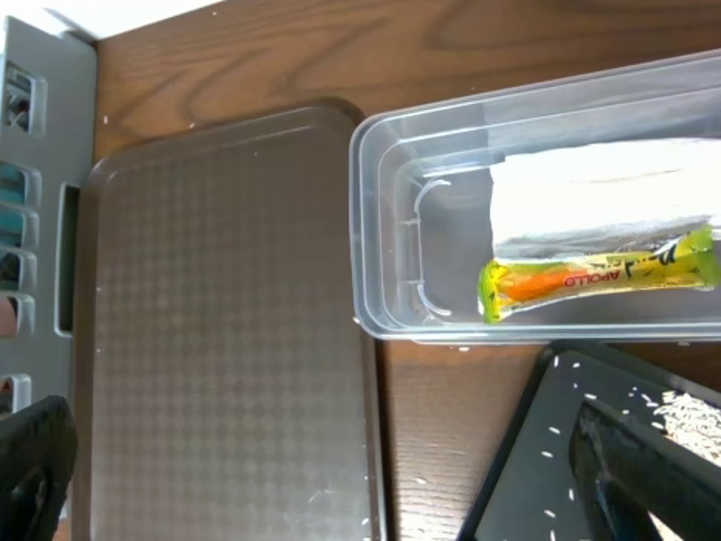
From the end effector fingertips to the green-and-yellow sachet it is 28cm.
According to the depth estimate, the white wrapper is 30cm from the camera.
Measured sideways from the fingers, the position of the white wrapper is 20cm right.
